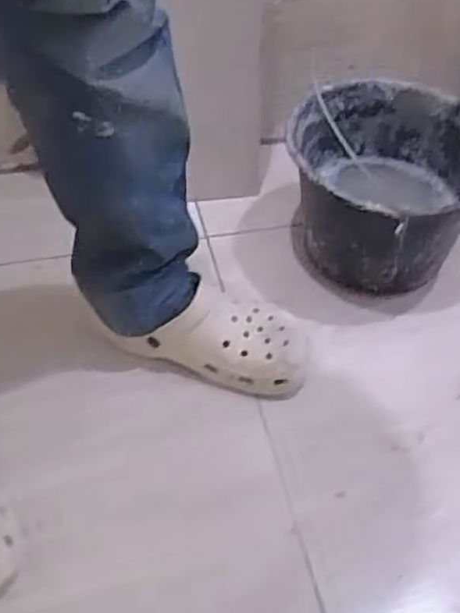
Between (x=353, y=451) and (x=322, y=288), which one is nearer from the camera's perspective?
(x=353, y=451)

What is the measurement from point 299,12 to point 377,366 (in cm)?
51.1

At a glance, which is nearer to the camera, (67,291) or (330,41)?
(67,291)

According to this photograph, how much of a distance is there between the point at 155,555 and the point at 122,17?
1.477ft

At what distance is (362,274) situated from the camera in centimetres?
79.7

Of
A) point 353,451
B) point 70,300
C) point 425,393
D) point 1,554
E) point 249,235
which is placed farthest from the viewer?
point 249,235

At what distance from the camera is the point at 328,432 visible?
679 millimetres

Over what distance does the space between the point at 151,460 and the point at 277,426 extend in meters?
0.142

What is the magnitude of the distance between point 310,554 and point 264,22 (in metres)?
0.706

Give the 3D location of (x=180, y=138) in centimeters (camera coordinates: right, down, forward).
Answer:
(-4.2, -14.7, 58.8)

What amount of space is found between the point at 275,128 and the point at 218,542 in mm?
596

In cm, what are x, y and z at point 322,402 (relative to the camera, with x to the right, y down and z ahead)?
(10.7, 11.2, 70.6)

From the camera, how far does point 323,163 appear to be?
0.840m

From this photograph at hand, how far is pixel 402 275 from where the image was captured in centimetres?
77.2

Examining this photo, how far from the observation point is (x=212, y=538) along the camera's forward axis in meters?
0.600

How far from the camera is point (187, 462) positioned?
656mm

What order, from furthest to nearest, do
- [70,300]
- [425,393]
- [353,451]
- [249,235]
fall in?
[249,235]
[70,300]
[425,393]
[353,451]

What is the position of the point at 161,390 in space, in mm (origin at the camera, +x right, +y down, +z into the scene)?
(-75, 97, 709)

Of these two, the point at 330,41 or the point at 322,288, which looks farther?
the point at 330,41

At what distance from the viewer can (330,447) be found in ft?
2.179

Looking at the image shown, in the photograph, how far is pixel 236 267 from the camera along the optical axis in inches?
34.43

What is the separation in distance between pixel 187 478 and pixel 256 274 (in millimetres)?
324

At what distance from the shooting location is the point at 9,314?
823 mm
